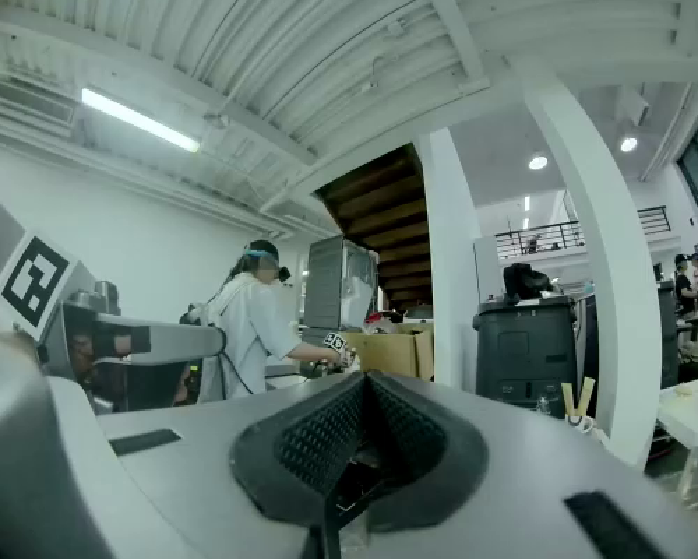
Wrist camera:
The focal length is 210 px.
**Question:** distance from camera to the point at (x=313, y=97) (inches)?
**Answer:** approx. 52.1 inches

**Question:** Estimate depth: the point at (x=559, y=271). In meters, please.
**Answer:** approx. 3.745 meters

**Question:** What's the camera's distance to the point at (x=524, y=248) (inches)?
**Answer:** approx. 181.5 inches

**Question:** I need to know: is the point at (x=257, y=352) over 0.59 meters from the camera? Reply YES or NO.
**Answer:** YES

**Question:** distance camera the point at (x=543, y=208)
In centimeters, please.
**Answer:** approx. 430.4 centimeters

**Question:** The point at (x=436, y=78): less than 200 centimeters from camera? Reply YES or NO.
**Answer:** YES

